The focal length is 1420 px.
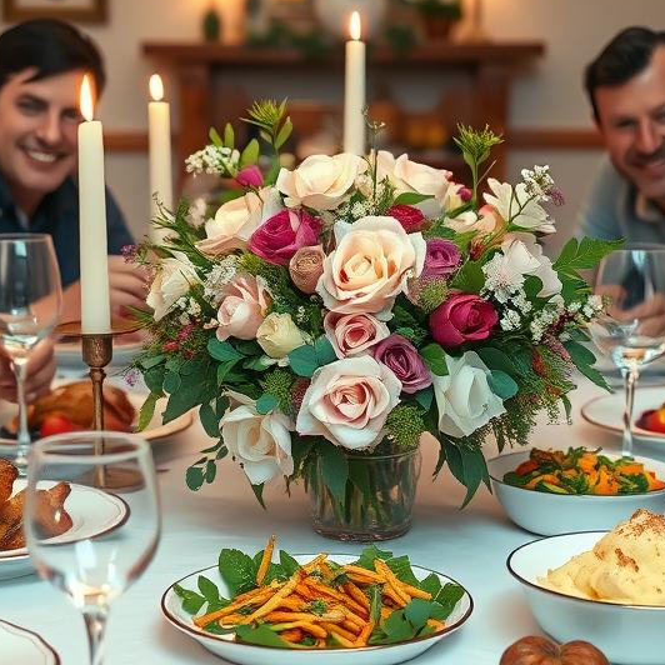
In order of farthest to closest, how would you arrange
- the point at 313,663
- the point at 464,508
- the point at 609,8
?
the point at 609,8 → the point at 464,508 → the point at 313,663

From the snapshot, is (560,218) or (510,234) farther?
(560,218)

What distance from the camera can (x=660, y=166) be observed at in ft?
10.3

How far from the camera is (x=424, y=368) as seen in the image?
4.19 ft

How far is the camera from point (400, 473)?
1405 millimetres

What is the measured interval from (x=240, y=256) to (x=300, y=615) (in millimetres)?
367

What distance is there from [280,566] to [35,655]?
224 millimetres

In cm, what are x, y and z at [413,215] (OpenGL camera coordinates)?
(8, 11, -132)

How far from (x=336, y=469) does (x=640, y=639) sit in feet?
1.16

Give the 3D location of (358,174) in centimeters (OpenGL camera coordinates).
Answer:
(2, 15, -134)

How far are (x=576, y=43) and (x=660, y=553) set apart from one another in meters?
5.37

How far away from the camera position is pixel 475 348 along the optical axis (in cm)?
134

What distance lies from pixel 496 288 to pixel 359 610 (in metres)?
0.34

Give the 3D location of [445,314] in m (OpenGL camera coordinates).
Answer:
(0.10, 0.02, -1.28)

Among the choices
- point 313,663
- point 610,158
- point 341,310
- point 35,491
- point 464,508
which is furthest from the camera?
point 610,158

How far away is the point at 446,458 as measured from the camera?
1.38 m

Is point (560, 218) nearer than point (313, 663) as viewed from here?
No

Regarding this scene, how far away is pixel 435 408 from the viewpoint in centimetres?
130

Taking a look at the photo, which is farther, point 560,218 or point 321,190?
point 560,218

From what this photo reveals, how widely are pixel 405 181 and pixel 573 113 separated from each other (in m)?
5.07

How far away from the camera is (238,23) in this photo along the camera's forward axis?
6.19m

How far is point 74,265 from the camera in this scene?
3.11 m

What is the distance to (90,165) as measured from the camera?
56.5 inches
